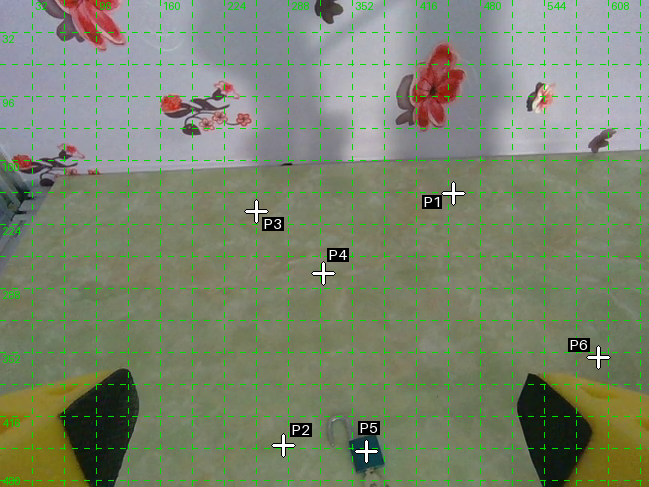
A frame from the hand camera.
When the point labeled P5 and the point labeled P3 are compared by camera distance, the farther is the point labeled P3.
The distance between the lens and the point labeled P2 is 13.4 in.
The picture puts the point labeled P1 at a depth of 22.0 in.
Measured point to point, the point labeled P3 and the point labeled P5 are 12.7 in apart.
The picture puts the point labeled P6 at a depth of 15.6 in.
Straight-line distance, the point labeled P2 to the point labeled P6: 12.6 in.
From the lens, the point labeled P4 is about 18.3 in away.
